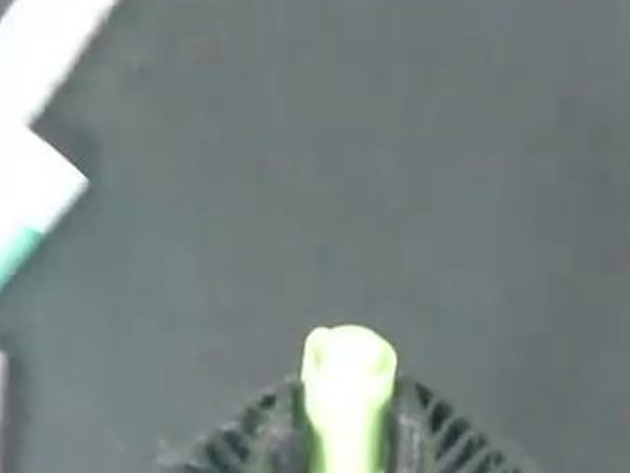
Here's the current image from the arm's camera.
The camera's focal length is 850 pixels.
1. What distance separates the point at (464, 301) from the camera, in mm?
Roughly 290 millimetres.
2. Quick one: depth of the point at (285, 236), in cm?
About 28.3 centimetres from the camera.
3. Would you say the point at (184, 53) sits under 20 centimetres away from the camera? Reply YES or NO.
NO.
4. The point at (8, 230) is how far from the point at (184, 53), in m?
That's roughly 0.077 metres.
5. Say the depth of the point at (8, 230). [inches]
10.3 inches or so.
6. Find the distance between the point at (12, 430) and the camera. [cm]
Somewhere near 27.4 centimetres.
